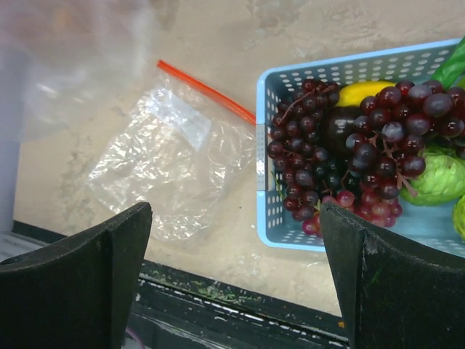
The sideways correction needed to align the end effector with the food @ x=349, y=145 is 118 mm to the right.
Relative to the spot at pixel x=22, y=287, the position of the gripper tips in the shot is higher.
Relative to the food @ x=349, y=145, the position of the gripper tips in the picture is lower.
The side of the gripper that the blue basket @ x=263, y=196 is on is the right.
